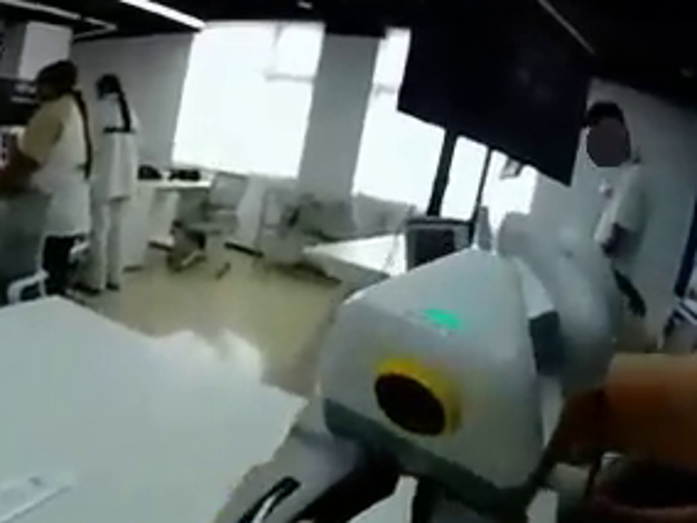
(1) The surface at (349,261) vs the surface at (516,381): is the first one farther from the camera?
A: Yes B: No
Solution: A
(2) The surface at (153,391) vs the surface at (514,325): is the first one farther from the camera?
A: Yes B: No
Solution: A
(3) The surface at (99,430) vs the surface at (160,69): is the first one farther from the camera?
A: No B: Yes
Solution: A
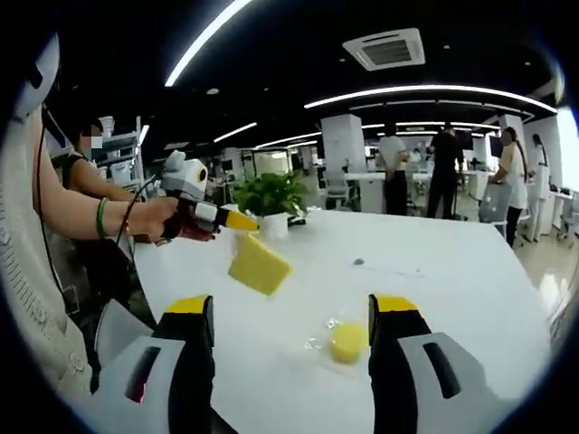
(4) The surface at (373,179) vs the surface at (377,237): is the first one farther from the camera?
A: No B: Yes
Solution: B
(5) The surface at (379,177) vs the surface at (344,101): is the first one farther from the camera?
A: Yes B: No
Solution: B
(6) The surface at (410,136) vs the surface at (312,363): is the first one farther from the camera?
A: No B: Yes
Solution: B
